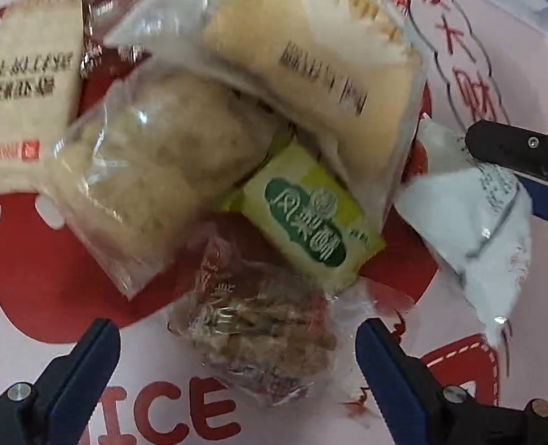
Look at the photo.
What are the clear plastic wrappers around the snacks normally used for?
Keeping food fresh and clean
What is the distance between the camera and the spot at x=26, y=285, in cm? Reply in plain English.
Measured from the camera, the spot at x=26, y=285 is 11.7cm away.
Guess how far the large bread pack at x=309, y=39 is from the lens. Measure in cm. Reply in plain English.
The depth of the large bread pack at x=309, y=39 is 12.2cm.
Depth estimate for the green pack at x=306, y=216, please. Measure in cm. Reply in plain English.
The distance between the lens and the green pack at x=306, y=216 is 13.8cm.
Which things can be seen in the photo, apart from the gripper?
Several wrapped snacks, a small green packet, a white wrapper, and a red and white printed surface
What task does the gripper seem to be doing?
Picking up a packaged snack
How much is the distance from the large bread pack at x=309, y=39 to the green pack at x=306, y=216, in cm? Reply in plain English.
The green pack at x=306, y=216 lies at a distance from the large bread pack at x=309, y=39 of about 7.2cm.
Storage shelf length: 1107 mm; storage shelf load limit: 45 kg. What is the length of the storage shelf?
1107 mm
